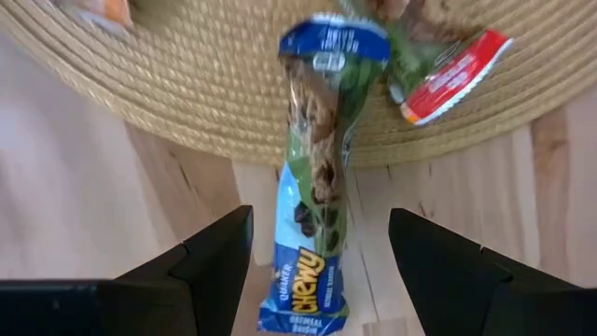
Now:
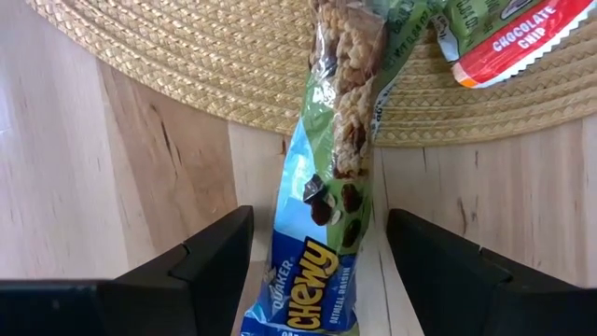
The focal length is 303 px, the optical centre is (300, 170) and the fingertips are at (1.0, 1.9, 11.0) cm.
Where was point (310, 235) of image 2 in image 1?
[302, 245]
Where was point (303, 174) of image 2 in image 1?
[292, 201]
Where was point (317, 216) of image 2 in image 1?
[305, 231]
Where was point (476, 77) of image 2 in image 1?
[419, 112]
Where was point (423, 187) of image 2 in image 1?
[389, 195]
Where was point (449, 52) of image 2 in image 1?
[396, 95]
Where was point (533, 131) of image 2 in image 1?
[473, 144]
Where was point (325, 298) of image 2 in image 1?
[318, 289]
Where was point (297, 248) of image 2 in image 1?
[293, 255]
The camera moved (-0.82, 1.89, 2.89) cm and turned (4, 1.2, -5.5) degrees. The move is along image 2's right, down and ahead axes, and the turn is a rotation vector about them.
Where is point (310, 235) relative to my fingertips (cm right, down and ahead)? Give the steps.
Same point in image 1: (302, 245)
Lens distortion: small
Without the rotation = (302, 245) rotated by (-4, -1.2, 5.5) degrees = (287, 267)
Disparity in y = 267 - 235 = 32 px
Pixels from centre = 267 - 170 = 97 px
Depth = (focal length * move down - pixels from centre * move ahead) / disparity = (303 * 1.89 - 97 * 2.89) / 32 = (572.67 - 280.33) / 32 = 292.34 / 32 = 9.1 cm
Right of the camera = (x - centre x) * depth / focal length = (310 - 300) * 9.1 / 303 = 0.3 cm
Down from the camera = (y - centre y) * depth / focal length = (235 - 170) * 9.1 / 303 = 2.0 cm
Offset = (right, down, depth) - fingertips = (0.3, 2.0, 9.1) - (1.0, 1.9, 11.0) = (-0.7, 0.1, -1.9) cm
Is that point where the fingertips would close? yes
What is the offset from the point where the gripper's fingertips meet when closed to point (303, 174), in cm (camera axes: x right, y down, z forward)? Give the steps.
Same point in image 1: (292, 201)
Lens distortion: small
Without the rotation = (292, 201) rotated by (-4, -1.2, 5.5) degrees = (282, 221)
Disparity in y = 221 - 174 = 47 px
Pixels from centre = 221 - 170 = 51 px
Depth = (focal length * move down - pixels from centre * move ahead) / disparity = (303 * 1.89 - 51 * 2.89) / 47 = (572.67 - 147.39) / 47 = 425.28 / 47 = 9.0 cm
Right of the camera = (x - centre x) * depth / focal length = (303 - 300) * 9.0 / 303 = 0.1 cm
Down from the camera = (y - centre y) * depth / focal length = (174 - 170) * 9.0 / 303 = 0.1 cm
Offset = (right, down, depth) - fingertips = (0.1, 0.1, 9.0) - (1.0, 1.9, 11.0) = (-0.9, -1.8, -2.0) cm
Is that point where the fingertips would close? no
